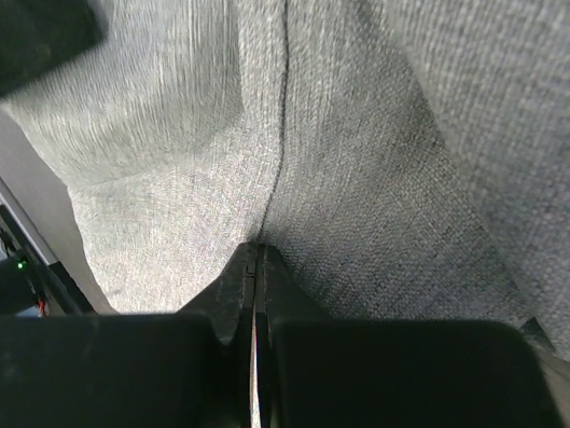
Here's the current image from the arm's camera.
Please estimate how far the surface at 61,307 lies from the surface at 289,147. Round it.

About 0.39 meters.

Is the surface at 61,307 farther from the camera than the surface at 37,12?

Yes.

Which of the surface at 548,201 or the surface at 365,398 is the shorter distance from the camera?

The surface at 365,398.

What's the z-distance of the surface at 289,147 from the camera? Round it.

About 0.11 meters.

